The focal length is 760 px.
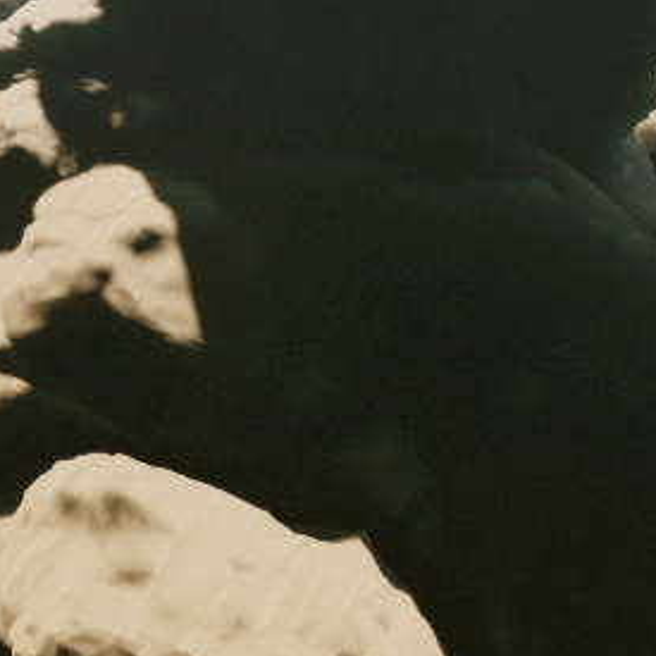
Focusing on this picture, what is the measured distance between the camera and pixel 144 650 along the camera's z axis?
22.5 meters

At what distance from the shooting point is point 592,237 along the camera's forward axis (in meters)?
38.0

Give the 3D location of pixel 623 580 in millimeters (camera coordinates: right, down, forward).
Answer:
(11838, 9661, 34525)

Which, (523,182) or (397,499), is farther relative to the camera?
(523,182)

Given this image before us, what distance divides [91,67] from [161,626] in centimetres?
2681

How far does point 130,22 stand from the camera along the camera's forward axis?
36943mm

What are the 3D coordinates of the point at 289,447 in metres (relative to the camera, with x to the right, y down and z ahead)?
(-1.68, 4.61, 33.63)

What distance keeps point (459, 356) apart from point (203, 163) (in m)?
15.4

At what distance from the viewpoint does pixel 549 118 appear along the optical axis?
44.0 meters

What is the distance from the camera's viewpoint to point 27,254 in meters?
31.9

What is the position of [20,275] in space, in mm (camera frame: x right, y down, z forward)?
(-12825, -2323, 31303)

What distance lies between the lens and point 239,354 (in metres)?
32.7

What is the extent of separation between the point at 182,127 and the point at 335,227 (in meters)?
9.73

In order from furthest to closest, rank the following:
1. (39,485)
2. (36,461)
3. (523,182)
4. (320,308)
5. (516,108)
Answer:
(516,108) → (523,182) → (320,308) → (36,461) → (39,485)

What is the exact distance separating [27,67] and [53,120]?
4088 mm

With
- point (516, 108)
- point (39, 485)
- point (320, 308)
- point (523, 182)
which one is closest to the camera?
point (39, 485)

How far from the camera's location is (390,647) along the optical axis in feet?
80.0

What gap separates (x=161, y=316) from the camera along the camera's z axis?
31.1m

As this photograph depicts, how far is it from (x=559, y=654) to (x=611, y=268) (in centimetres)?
1638

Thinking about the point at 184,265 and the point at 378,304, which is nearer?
the point at 184,265

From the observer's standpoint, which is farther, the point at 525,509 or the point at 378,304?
the point at 378,304

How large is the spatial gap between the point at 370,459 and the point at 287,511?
4.01 metres

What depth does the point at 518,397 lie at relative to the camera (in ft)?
114
